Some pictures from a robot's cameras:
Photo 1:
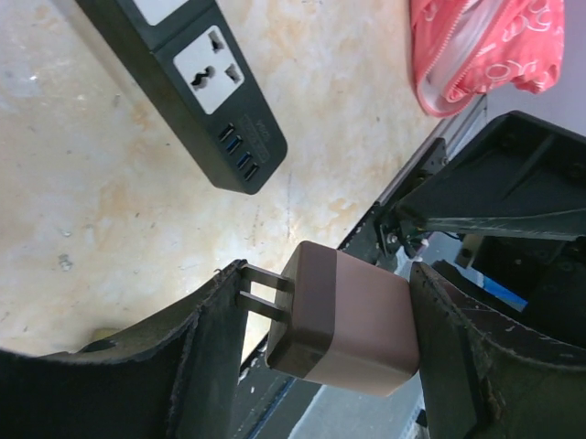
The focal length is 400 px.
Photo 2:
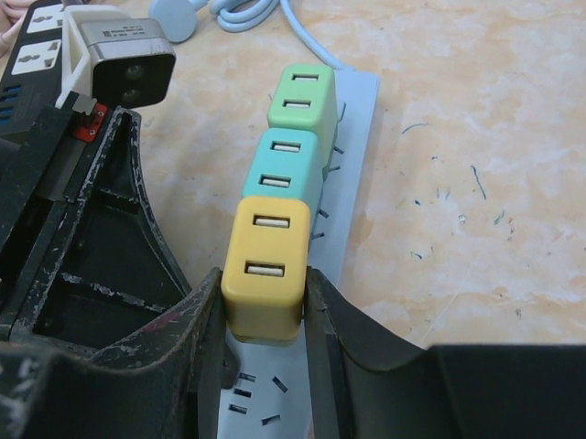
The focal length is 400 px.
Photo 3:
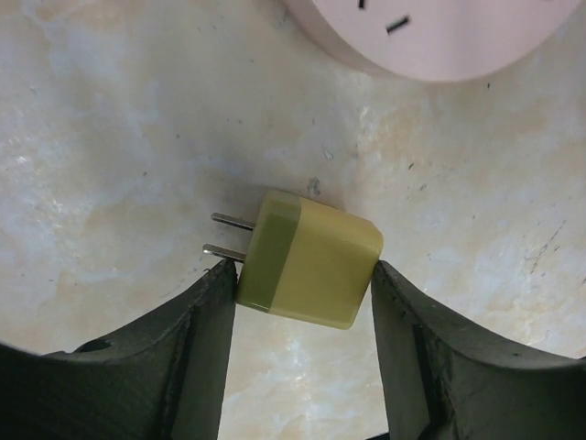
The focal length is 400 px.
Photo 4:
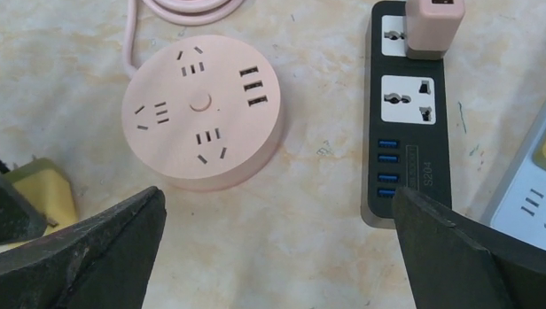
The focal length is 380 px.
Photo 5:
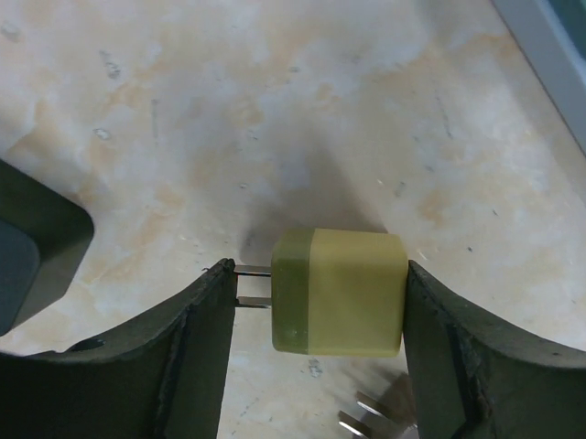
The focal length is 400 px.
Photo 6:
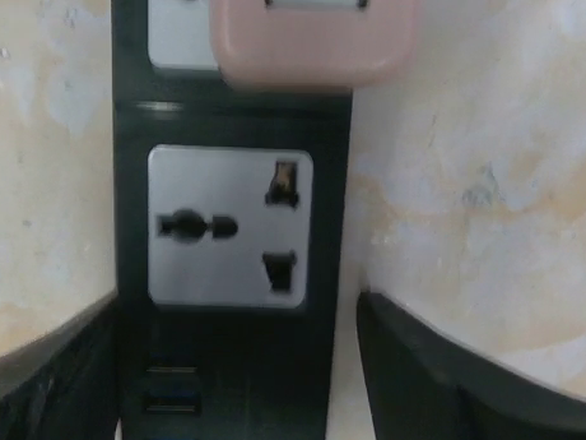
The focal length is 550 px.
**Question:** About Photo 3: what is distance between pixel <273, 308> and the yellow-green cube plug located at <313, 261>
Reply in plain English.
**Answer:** They're about 23 millimetres apart.

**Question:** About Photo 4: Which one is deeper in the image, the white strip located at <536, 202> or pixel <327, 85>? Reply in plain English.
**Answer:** Pixel <327, 85> is further.

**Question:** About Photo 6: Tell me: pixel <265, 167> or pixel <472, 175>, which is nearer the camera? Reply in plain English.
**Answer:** Pixel <265, 167> is closer.

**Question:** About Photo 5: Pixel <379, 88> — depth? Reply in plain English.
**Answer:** Somewhere near 138 millimetres.

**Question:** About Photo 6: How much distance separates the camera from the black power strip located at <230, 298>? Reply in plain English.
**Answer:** 119 millimetres.

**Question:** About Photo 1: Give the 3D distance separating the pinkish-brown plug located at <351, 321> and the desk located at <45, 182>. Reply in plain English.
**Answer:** 159 millimetres or so.

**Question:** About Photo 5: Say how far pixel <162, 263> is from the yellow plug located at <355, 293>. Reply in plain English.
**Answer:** Roughly 85 millimetres.

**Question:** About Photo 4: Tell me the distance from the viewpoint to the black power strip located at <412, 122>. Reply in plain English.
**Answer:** Maybe 235 millimetres.

